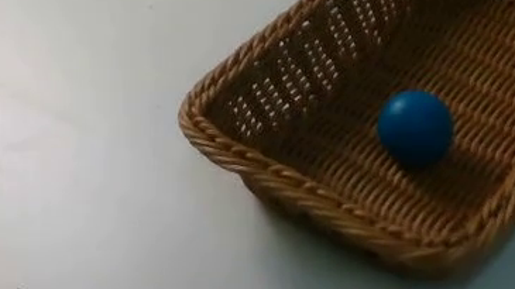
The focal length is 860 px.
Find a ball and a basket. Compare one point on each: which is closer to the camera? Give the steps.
Ball: pixel (415, 127), depth ≈ 48.0 cm
Basket: pixel (325, 202), depth ≈ 42.3 cm
Compare the depths: 42.3 < 48.0
Closer: basket
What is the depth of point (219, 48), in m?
0.579
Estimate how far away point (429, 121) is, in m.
0.481
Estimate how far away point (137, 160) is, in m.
0.515
